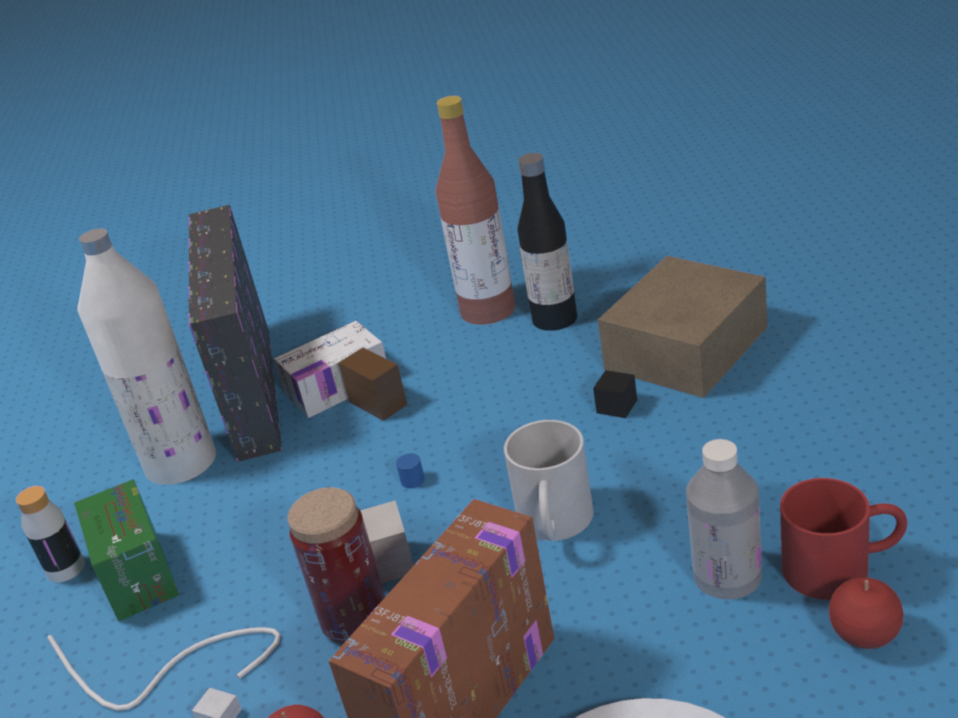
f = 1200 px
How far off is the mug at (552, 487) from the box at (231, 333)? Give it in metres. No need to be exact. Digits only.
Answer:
0.4
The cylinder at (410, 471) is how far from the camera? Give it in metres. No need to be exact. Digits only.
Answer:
1.3
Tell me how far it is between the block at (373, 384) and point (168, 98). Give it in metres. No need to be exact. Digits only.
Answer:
1.4
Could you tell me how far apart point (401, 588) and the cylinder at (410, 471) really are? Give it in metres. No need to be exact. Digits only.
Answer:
0.3
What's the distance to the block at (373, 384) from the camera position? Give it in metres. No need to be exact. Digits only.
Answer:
1.4
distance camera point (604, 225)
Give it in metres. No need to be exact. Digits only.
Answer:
1.8
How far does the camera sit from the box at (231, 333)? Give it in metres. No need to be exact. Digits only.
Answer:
1.3
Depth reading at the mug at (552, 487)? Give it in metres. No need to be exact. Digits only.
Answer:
1.2
